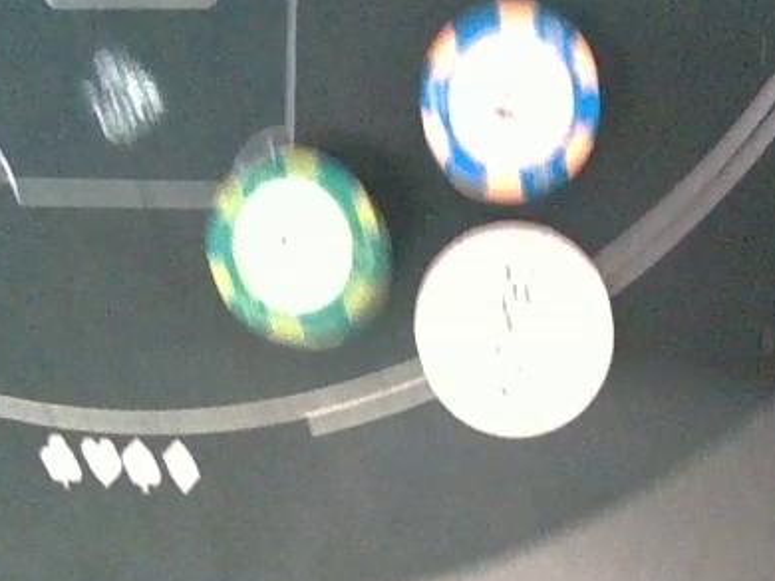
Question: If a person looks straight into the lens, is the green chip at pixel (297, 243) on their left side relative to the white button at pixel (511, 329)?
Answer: no

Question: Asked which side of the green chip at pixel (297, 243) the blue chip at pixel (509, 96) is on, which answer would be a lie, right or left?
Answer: left

